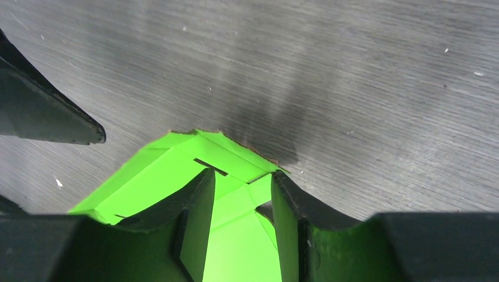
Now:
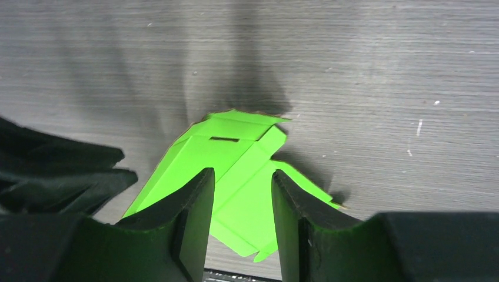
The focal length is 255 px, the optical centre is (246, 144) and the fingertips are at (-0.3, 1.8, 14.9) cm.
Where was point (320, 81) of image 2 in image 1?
[337, 142]
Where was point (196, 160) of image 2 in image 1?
[171, 177]
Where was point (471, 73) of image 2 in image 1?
out of view
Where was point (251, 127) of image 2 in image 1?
[244, 165]
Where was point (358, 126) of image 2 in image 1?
[366, 210]
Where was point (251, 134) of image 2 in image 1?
[243, 174]
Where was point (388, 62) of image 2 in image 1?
[421, 147]
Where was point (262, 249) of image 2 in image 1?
out of view
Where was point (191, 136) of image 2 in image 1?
[172, 147]
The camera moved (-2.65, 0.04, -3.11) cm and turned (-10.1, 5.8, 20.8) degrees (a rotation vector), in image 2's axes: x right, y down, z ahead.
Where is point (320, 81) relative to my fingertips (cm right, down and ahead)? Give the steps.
In image 1: (337, 142)
Lens distortion: small
Without the rotation = (337, 142) rotated by (10.1, -5.8, -20.8) degrees = (297, 70)
Shift in x = 297 - 320 = -23 px
Pixels from centre = 297 - 246 = 51 px
Depth = (focal length * move right - pixels from centre * move ahead) / shift = (255 * (-2.65) - 51 * (-3.11)) / (-23) = (-675.75 - (-158.61)) / (-23) = -517.14 / (-23) = 22.5 cm
Right of the camera = (x - centre x) * depth / focal length = (320 - 246) * 22.5 / 255 = 6.5 cm
Down from the camera = (y - centre y) * depth / focal length = (81 - 144) * 22.5 / 255 = -5.6 cm
From the fingertips = (right, down, depth) - fingertips = (6.5, -5.6, 22.5) - (-0.3, 1.8, 14.9) = (6.8, -7.4, 7.6) cm
Would the fingertips close on that exact spot? no
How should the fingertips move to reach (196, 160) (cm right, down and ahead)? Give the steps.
In image 1: (171, 177)
Lens distortion: small
Without the rotation = (171, 177) rotated by (10.1, -5.8, -20.8) degrees = (153, 163)
Shift in x = 153 - 196 = -43 px
Pixels from centre = 153 - 246 = -93 px
Depth = (focal length * move right - pixels from centre * move ahead) / shift = (255 * (-2.65) - (-93) * (-3.11)) / (-43) = (-675.75 - 289.23) / (-43) = -964.98 / (-43) = 22.4 cm
Right of the camera = (x - centre x) * depth / focal length = (196 - 246) * 22.4 / 255 = -4.4 cm
Down from the camera = (y - centre y) * depth / focal length = (160 - 144) * 22.4 / 255 = 1.4 cm
From the fingertips = (right, down, depth) - fingertips = (-4.4, 1.4, 22.4) - (-0.3, 1.8, 14.9) = (-4.1, -0.4, 7.5) cm
Would the fingertips close on that exact spot? no
